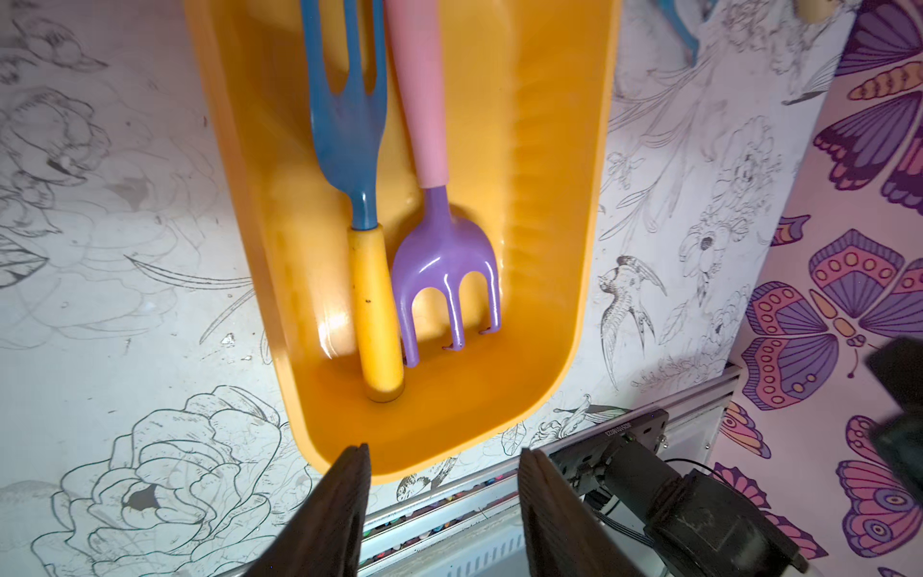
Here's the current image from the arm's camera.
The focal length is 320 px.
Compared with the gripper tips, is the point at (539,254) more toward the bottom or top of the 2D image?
Top.

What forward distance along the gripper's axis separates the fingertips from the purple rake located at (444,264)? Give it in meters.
0.108 m.

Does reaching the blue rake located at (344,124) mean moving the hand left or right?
Left.

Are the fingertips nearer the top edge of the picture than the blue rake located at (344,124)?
No.

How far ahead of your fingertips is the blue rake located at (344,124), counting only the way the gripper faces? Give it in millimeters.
86 mm.

